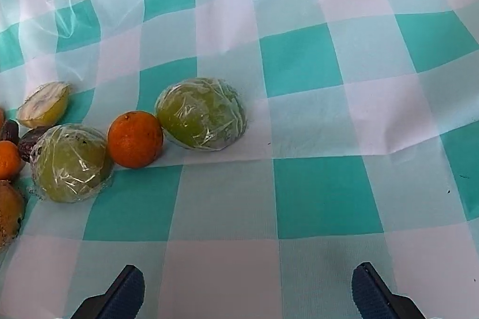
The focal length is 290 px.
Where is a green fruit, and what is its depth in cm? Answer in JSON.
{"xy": [202, 113], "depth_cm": 16.9}
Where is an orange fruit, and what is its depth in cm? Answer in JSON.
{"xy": [134, 137], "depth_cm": 16.8}
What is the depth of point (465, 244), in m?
0.128
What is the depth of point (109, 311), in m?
0.080
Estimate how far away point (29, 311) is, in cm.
12.1
